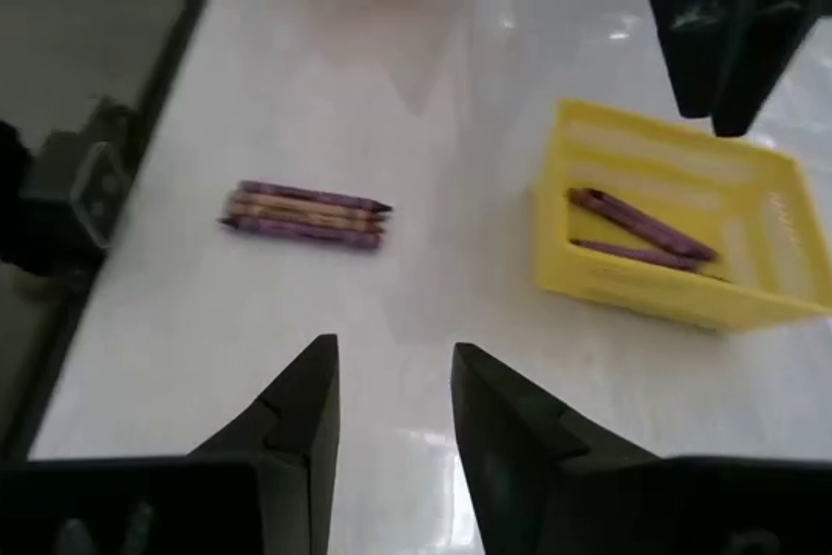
Input: Which side of the purple crayon at (259, 187) is its far side from the gripper, left or right, as the camera sees it?
Output: left
Input: From the camera's view, if the gripper moved a little rightward, would the space between it and the purple crayon at (259, 187) get smaller or larger?
Output: larger
